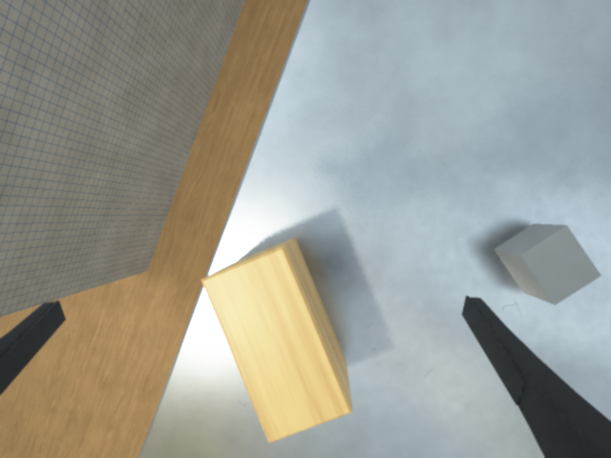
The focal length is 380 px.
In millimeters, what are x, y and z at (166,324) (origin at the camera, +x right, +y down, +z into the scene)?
(-360, 248, 978)

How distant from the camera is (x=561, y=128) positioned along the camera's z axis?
23.9 cm

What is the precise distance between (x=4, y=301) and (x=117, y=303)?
465 mm

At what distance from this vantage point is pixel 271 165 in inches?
9.84

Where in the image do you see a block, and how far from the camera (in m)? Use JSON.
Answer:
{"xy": [281, 340], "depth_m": 0.185}

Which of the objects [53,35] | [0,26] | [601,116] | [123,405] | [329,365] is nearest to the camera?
[329,365]

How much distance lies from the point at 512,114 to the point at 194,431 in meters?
0.298

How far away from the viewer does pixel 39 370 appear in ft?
3.287

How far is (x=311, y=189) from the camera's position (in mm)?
249

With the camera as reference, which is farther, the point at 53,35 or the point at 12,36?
the point at 53,35

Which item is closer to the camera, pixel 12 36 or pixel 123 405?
pixel 12 36

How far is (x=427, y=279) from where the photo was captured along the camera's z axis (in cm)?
24.7

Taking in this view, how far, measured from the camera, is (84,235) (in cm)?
65.6

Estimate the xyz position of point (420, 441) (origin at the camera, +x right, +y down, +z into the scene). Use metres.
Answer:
(0.077, 0.141, 0.251)

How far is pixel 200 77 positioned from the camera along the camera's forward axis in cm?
85.6

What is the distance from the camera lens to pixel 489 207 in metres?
0.243

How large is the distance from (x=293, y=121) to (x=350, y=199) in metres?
0.064

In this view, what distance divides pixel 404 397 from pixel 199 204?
805 millimetres
